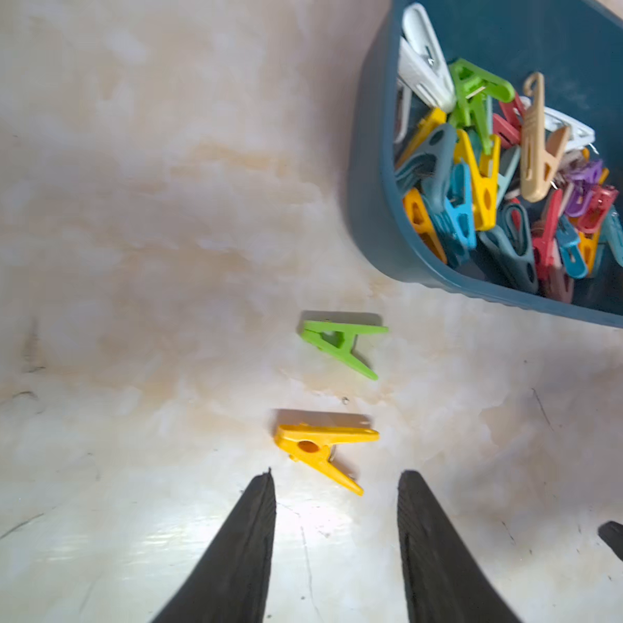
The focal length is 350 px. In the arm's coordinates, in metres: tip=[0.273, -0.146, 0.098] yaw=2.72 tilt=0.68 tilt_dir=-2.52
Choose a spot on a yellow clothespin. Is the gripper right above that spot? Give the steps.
Yellow clothespin: at (322, 445)
Where the gripper would land: (266, 428)
Error right in the picture ≈ 0.027 m
Error up in the picture ≈ -0.008 m
Picture right, in the arm's axes = (cos(yaw), sin(yaw)) = (cos(2.72), sin(2.72)) = (-0.912, 0.409)
Picture up, in the arm's axes = (-sin(yaw), cos(yaw)) = (-0.409, -0.912)
Move = error right × picture right + error up × picture up = 0.027 × (-0.912, 0.409) + (-0.008) × (-0.409, -0.912) = (-0.021, 0.018) m
New position = tip + move = (0.273, -0.146) + (-0.021, 0.018) = (0.252, -0.128) m
Length of the move = √((-0.021)² + 0.018²) = 0.028 m
Lined up (within 0.02 m)? 0.028 ≥ 0.02, so no
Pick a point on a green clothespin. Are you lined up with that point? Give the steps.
Green clothespin: at (342, 339)
Where the gripper would land: (266, 428)
Error right in the picture ≈ 0.038 m
Error up in the picture ≈ 0.041 m
Picture right, in the arm's axes = (cos(yaw), sin(yaw)) = (cos(2.72), sin(2.72)) = (-0.912, 0.409)
Picture up, in the arm's axes = (-sin(yaw), cos(yaw)) = (-0.409, -0.912)
Move = error right × picture right + error up × picture up = 0.038 × (-0.912, 0.409) + 0.041 × (-0.409, -0.912) = (-0.051, -0.022) m
New position = tip + move = (0.273, -0.146) + (-0.051, -0.022) = (0.222, -0.168) m
Length of the move = √((-0.051)² + (-0.022)²) = 0.056 m
Lined up (within 0.02 m)? 0.056 ≥ 0.02, so no
